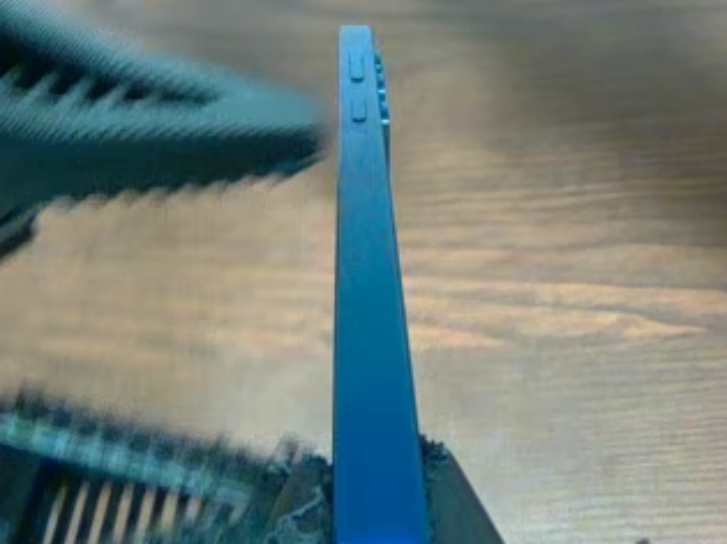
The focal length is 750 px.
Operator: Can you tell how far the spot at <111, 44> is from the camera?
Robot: 11.3 centimeters.
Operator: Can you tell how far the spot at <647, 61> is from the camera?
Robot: 45.0 centimeters.
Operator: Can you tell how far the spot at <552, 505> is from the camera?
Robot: 39.6 centimeters.
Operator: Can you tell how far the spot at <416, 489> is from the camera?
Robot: 7.7 centimeters.
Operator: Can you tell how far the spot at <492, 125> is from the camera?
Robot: 45.2 centimeters.
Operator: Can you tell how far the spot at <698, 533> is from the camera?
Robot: 38.4 centimeters.
